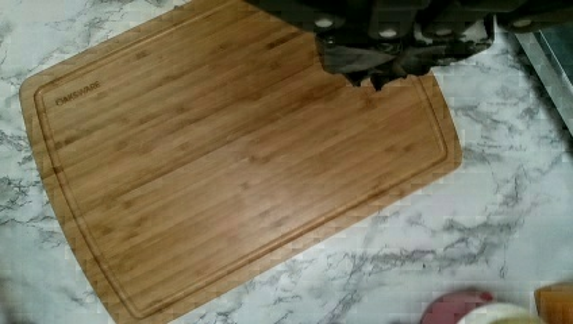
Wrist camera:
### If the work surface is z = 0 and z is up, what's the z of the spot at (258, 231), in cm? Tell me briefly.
Its height is 1.7 centimeters.

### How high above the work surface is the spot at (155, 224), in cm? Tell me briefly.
It's 1.6 centimeters up.

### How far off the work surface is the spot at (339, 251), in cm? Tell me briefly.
Its height is 0.0 centimeters.

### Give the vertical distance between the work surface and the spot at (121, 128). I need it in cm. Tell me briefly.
It's 1.5 centimeters up.

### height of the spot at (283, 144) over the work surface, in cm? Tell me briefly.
It's 1.8 centimeters up.

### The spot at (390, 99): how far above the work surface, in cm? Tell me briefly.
Its height is 1.8 centimeters.

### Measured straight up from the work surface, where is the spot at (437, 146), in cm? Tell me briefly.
It's 1.8 centimeters up.

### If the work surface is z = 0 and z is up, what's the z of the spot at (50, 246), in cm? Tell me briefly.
It's 0.0 centimeters up.

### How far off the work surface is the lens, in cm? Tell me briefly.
The camera is at 46.1 centimeters.

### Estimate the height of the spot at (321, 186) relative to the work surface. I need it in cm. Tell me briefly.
Its height is 1.8 centimeters.

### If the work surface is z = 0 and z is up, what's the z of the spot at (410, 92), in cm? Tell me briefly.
It's 1.8 centimeters up.

